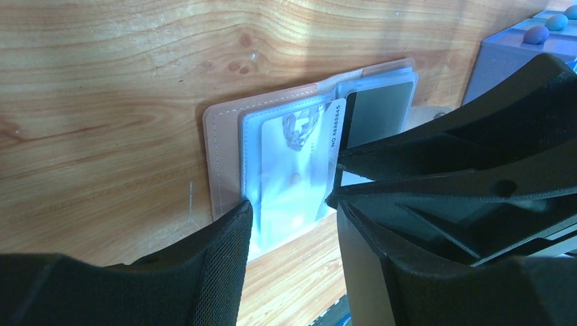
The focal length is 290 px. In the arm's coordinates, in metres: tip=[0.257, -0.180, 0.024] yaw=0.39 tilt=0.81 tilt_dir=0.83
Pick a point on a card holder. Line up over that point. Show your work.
Card holder: at (221, 155)
Spot straight below the gripper: (275, 190)
Offset right in the image ~ -0.027 m
Offset up in the image ~ 0.031 m
Image right, in the arm's axes = (cos(yaw), sin(yaw)) = (cos(0.39), sin(0.39)) = (0.925, 0.380)
Image up, in the arm's axes = (-sin(yaw), cos(yaw)) = (-0.380, 0.925)
Move = offset right * image right + offset up * image up = -0.027 * (0.925, 0.380) + 0.031 * (-0.380, 0.925) = (-0.037, 0.018) m
Target = tip + move = (0.257, -0.180) + (-0.037, 0.018) = (0.220, -0.162) m
Length of the move = sqrt((-0.037)**2 + 0.018**2) = 0.041 m
Lined up already (within 0.02 m)? 0.041 >= 0.02, so no
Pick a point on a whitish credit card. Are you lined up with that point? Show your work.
Whitish credit card: at (299, 155)
Spot straight below the gripper: (275, 190)
Offset right in the image ~ 0.014 m
Offset up in the image ~ 0.017 m
Image right, in the arm's axes = (cos(yaw), sin(yaw)) = (cos(0.39), sin(0.39)) = (0.925, 0.380)
Image up, in the arm's axes = (-sin(yaw), cos(yaw)) = (-0.380, 0.925)
Move = offset right * image right + offset up * image up = 0.014 * (0.925, 0.380) + 0.017 * (-0.380, 0.925) = (0.006, 0.021) m
Target = tip + move = (0.257, -0.180) + (0.006, 0.021) = (0.263, -0.159) m
Length of the move = sqrt(0.006**2 + 0.021**2) = 0.022 m
Lined up (within 0.02 m)? 0.022 >= 0.02, so no
